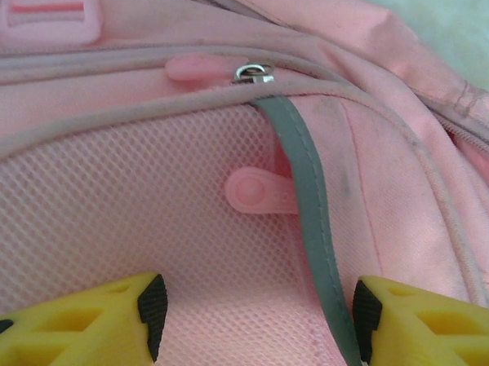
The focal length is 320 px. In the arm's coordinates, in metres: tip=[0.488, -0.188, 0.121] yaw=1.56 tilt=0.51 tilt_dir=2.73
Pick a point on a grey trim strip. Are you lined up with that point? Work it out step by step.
Grey trim strip: pixel (304, 178)
Going straight down, the gripper lands at: (254, 283)
Gap right in the picture ≈ 0.013 m
Gap up in the picture ≈ 0.032 m
Picture right, in the arm's axes = (cos(yaw), sin(yaw)) = (cos(1.56), sin(1.56)) = (0.011, 1.000)
Picture up, in the arm's axes = (-sin(yaw), cos(yaw)) = (-1.000, 0.011)
Move = gap right * picture right + gap up * picture up = 0.013 * (0.011, 1.000) + 0.032 * (-1.000, 0.011) = (-0.032, 0.013) m
Goal = tip + move = (0.488, -0.188) + (-0.032, 0.013) = (0.456, -0.175) m
Length of the move = sqrt((-0.032)^2 + 0.013^2) = 0.035 m
Lined up (within 0.02 m)? 0.035 >= 0.02, so no
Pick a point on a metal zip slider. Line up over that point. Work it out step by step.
Metal zip slider: pixel (251, 72)
Going straight down, the gripper lands at: (254, 283)
Gap right in the picture ≈ 0.000 m
Gap up in the picture ≈ 0.068 m
Picture right, in the arm's axes = (cos(yaw), sin(yaw)) = (cos(1.56), sin(1.56)) = (0.011, 1.000)
Picture up, in the arm's axes = (-sin(yaw), cos(yaw)) = (-1.000, 0.011)
Move = gap right * picture right + gap up * picture up = 0.000 * (0.011, 1.000) + 0.068 * (-1.000, 0.011) = (-0.068, 0.001) m
Goal = tip + move = (0.488, -0.188) + (-0.068, 0.001) = (0.420, -0.187) m
Length of the move = sqrt((-0.068)^2 + 0.001^2) = 0.068 m
Lined up already (within 0.02 m)? 0.068 >= 0.02, so no
